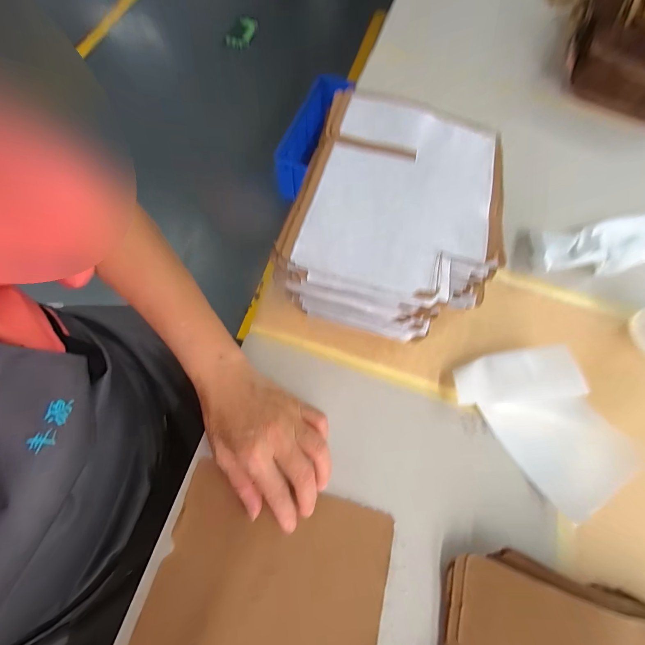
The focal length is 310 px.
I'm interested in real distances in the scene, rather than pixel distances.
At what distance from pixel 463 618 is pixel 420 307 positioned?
0.267 meters

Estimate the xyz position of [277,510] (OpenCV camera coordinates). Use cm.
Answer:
(-3.7, 15.7, 25.5)

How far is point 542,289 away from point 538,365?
0.414 ft

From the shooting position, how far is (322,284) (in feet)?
0.940

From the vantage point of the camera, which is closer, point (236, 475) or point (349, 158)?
point (236, 475)

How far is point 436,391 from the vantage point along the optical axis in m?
0.332

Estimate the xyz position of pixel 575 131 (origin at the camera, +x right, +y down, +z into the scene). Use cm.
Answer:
(39.3, -29.8, 47.6)

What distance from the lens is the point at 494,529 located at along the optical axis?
28.1 centimetres

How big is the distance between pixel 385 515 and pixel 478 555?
83 millimetres

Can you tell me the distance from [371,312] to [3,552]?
0.324 meters

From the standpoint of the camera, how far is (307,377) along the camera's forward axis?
33.5 cm

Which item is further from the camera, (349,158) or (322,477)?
(349,158)

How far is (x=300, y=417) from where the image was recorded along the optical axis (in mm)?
281

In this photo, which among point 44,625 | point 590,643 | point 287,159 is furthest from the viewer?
point 287,159

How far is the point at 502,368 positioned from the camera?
0.312 metres

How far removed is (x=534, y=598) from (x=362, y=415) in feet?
0.644

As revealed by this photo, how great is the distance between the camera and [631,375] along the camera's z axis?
343mm

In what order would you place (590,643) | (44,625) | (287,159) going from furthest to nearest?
(287,159) > (44,625) > (590,643)

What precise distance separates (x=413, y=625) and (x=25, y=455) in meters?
0.333

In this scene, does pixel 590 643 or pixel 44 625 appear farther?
pixel 44 625

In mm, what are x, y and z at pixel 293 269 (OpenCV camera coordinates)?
(-28, -50, 290)

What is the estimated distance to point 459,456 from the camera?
0.312m

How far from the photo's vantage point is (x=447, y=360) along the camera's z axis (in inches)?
13.51
